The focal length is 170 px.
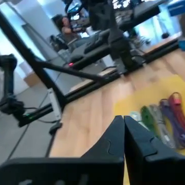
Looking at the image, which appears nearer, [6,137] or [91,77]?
[91,77]

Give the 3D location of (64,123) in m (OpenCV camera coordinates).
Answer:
(-0.111, 0.123, 0.683)

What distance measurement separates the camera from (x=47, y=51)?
4792 millimetres

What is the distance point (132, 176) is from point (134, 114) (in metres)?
0.41

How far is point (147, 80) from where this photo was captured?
23.74 inches

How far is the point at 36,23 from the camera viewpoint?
4839mm

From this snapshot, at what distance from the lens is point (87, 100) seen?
2.440ft

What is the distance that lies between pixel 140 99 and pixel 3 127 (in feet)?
13.40

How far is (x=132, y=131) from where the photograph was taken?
7.9cm

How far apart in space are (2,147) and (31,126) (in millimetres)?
578

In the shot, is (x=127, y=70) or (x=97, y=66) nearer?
(x=127, y=70)

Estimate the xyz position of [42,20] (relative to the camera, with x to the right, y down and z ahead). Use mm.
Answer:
(-1381, -2034, 4835)

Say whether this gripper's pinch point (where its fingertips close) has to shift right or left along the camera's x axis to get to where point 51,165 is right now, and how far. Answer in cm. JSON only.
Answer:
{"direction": "left", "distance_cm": 2.9}

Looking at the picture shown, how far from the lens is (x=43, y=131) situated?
2.67 metres

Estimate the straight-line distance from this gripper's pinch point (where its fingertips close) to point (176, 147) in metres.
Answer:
0.28

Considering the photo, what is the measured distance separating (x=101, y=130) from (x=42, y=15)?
5.05m

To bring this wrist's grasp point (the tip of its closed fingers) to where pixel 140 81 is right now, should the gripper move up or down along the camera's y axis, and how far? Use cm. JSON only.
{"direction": "up", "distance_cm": 6.2}

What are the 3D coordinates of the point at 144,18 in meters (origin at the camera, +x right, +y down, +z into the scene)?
(0.322, -0.453, 0.997)

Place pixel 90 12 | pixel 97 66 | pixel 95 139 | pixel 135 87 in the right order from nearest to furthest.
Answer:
pixel 90 12, pixel 95 139, pixel 135 87, pixel 97 66

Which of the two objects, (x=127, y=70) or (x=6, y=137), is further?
(x=6, y=137)

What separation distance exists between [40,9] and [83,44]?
4122 millimetres

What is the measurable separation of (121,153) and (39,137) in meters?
2.71

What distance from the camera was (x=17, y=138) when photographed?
298.8 cm

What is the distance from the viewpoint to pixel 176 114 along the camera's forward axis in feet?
1.24

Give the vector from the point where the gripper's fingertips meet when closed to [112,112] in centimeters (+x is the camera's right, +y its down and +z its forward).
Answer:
(4.9, 4.9, 44.9)

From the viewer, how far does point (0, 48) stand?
5048 mm

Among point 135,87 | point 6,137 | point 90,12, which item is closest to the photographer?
point 90,12
